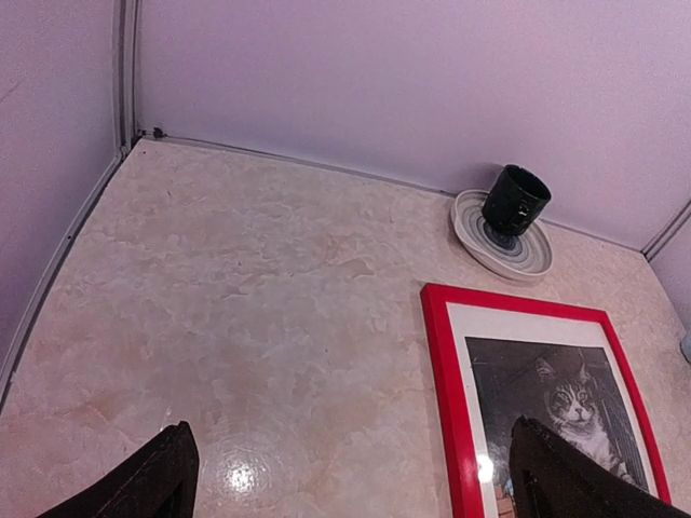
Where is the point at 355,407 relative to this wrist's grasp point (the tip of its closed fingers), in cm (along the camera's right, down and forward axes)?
(0.7, 8.3, 23.5)

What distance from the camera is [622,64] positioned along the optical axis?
0.457m

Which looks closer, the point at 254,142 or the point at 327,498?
the point at 327,498

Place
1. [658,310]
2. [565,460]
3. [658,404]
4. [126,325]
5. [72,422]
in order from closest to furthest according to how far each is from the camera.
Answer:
1. [565,460]
2. [72,422]
3. [126,325]
4. [658,404]
5. [658,310]

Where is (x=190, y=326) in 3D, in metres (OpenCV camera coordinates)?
(-0.147, 0.063, 0.335)

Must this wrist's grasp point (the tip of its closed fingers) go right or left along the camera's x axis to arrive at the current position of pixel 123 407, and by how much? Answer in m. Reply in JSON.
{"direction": "left", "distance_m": 0.186}

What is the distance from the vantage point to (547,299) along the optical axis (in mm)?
514

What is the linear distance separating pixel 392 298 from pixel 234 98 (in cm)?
36.4

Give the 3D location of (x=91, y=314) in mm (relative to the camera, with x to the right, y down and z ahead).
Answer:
(-244, 52, 306)

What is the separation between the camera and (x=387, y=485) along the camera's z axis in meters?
0.284

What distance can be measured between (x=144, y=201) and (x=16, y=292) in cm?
19.3

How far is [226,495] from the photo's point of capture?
0.800 ft

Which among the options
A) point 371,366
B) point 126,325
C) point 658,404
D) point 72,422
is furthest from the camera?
point 658,404

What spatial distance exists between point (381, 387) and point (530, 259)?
0.348 metres

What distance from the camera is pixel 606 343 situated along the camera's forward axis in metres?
0.469

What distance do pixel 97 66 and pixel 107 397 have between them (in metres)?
0.402

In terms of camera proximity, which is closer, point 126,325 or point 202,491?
point 202,491

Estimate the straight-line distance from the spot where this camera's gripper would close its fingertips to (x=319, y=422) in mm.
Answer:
235

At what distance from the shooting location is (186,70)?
0.469 meters

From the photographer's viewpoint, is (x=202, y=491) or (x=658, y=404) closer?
(x=202, y=491)

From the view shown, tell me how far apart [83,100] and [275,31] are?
267mm

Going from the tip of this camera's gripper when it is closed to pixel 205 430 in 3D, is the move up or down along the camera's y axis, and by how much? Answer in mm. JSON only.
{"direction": "down", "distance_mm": 88}

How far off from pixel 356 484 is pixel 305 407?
0.266ft

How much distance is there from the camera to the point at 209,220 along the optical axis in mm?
432

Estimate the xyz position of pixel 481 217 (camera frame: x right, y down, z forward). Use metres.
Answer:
(0.216, -0.068, 0.585)

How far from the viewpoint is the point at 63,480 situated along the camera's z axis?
202mm

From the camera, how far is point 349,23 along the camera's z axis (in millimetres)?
440
